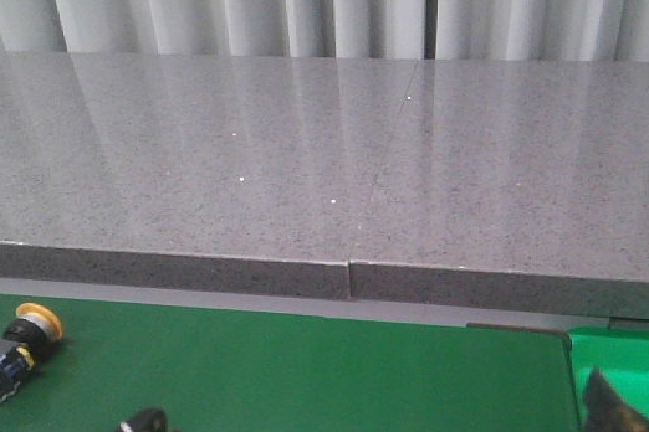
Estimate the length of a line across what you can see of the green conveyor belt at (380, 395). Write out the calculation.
Physical size ≈ 38.3 cm
Endpoints: (50, 360), (576, 417)
Size in pixels = √((576 − 50)² + (417 − 360)²) = 529 px
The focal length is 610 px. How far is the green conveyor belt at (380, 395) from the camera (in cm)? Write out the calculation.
Distance = focal length × physical size / size in pixels = 610 × 38.3 / 529 = 44.2 cm
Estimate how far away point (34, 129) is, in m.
0.795
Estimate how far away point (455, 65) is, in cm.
100.2
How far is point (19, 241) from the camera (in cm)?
56.3
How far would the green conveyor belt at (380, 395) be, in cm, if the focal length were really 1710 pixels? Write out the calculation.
Distance = focal length × physical size / size in pixels = 1710 × 38.3 / 529 = 123.8 cm
